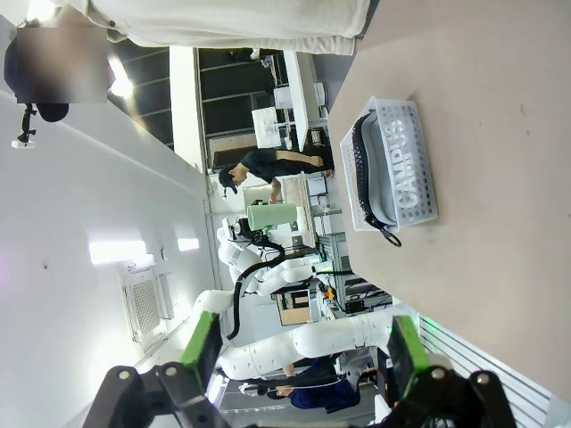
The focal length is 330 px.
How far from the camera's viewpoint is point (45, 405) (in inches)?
68.26

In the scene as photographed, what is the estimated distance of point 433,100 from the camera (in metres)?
0.446

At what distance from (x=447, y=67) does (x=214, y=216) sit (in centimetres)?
588.7

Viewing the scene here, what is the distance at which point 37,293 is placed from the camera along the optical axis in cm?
202.5

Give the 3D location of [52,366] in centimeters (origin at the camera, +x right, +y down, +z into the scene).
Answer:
(-182.3, 113.2, 196.2)

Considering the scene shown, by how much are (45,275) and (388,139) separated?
8.987 feet

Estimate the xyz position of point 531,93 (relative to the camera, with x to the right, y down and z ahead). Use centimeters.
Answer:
(24.2, -12.7, 22.8)

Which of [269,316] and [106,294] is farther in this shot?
[269,316]

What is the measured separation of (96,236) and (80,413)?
68.99 inches

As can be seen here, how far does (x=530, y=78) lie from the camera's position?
222 millimetres

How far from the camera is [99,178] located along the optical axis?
10.193 ft

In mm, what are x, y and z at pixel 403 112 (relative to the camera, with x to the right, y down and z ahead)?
(202, -183, 487)

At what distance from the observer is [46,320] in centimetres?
205.5

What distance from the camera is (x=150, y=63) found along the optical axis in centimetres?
500.1

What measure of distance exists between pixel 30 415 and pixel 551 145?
9.356 feet

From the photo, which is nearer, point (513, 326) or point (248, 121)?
point (513, 326)

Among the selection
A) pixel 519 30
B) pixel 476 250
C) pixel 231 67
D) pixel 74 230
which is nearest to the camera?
pixel 519 30

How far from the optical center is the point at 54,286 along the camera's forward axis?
225.0 cm

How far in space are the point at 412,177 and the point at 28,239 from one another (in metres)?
2.698

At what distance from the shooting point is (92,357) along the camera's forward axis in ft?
8.223

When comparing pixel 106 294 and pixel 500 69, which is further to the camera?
pixel 106 294

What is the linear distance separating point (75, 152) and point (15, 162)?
84.4cm

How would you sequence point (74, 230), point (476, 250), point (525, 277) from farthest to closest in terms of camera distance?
point (74, 230) → point (476, 250) → point (525, 277)
